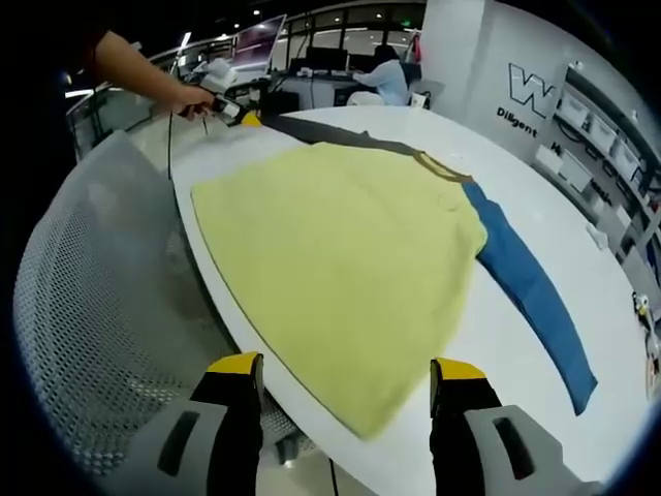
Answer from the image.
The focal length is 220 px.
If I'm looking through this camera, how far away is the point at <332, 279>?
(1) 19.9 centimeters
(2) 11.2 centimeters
1
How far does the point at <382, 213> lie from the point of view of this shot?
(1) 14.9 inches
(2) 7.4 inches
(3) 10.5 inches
3
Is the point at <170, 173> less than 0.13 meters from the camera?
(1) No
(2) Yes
1
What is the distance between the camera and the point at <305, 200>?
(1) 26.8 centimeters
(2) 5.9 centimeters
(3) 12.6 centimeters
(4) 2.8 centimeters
1
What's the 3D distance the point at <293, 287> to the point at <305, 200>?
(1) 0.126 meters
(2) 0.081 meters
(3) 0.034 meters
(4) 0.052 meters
1
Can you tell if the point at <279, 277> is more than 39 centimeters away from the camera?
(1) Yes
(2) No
2
